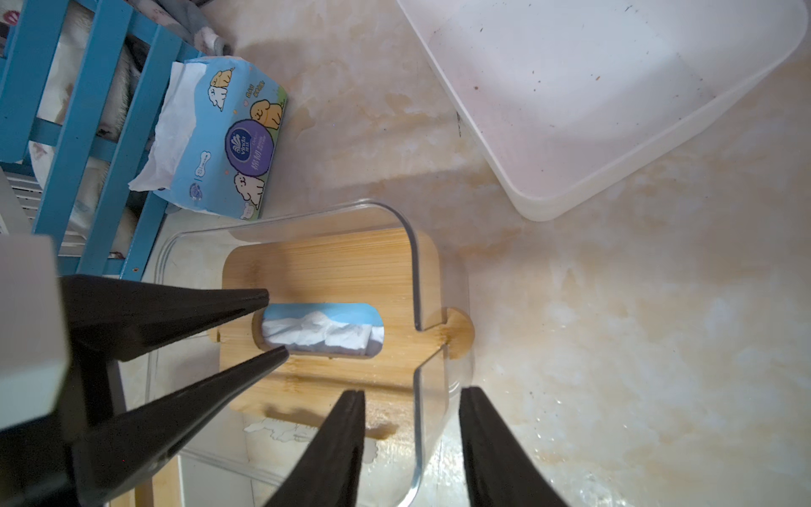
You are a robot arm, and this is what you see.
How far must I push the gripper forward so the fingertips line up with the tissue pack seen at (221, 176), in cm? roughly 19.6 cm
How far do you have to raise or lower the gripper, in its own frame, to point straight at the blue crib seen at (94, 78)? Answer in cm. 10.3 cm up
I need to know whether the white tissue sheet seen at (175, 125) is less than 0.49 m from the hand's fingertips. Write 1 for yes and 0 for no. 1
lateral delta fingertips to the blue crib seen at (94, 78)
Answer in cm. 30.8 cm to the left
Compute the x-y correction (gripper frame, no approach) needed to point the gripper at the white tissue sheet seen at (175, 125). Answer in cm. 23.3 cm to the left, then 6.5 cm up
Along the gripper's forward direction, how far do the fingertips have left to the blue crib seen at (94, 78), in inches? roughly 9.8 in
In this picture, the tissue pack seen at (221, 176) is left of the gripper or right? left
